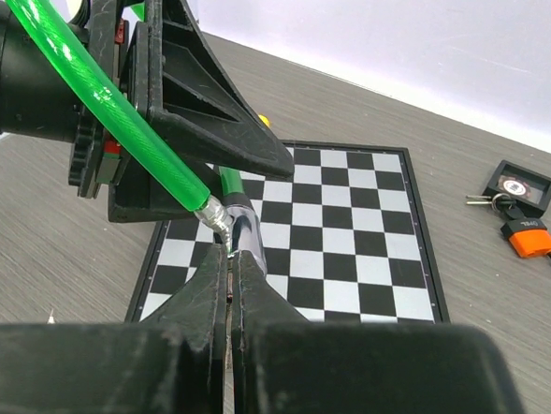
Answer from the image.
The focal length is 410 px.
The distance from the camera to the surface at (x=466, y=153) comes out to 24 inches.
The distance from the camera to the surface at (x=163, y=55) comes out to 7 inches.
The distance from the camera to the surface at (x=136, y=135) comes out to 5 inches.
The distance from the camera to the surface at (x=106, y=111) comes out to 5 inches.
